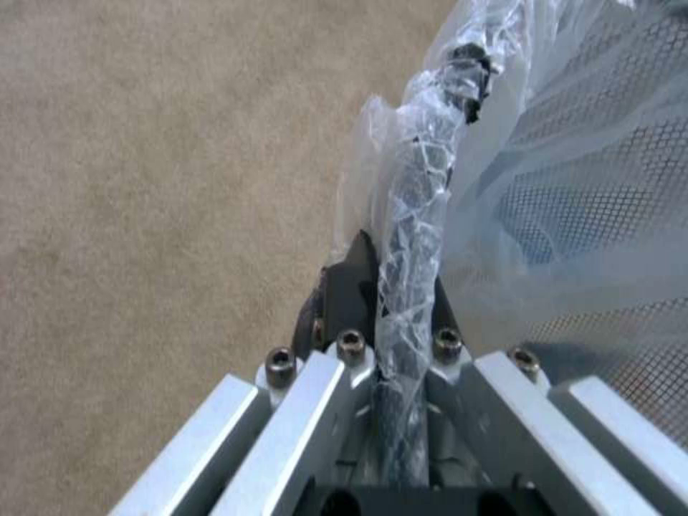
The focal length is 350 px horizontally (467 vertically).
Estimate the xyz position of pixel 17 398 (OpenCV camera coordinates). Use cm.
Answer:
(-35.3, 11.1, 36.9)

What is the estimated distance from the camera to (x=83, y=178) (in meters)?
0.48

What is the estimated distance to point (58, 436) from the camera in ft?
1.22

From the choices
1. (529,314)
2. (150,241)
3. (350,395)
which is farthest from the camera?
(150,241)

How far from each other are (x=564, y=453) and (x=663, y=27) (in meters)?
0.16

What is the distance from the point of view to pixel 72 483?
362 mm

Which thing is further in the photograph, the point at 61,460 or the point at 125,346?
the point at 125,346

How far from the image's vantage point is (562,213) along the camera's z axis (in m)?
0.21

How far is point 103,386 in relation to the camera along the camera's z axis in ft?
1.32

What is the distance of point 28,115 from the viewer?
47.4cm

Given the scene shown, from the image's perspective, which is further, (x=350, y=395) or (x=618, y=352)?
(x=618, y=352)

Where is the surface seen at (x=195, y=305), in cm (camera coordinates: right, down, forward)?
(-21.2, 4.8, 48.5)

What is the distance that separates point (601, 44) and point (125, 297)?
1.674 feet

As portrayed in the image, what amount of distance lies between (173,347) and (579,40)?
47.2cm

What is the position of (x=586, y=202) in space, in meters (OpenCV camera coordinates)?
(0.137, -0.025, 0.199)

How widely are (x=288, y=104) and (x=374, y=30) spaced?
35.6 cm

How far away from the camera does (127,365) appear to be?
16.61 inches

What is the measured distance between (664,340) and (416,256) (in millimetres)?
171

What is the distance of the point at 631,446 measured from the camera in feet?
0.23

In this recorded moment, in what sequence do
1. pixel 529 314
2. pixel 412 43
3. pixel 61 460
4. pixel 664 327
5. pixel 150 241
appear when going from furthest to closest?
pixel 412 43 > pixel 150 241 > pixel 61 460 > pixel 529 314 > pixel 664 327

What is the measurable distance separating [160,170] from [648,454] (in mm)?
592

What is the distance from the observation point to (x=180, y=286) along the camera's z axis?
0.49 meters

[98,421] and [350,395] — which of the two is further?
[98,421]
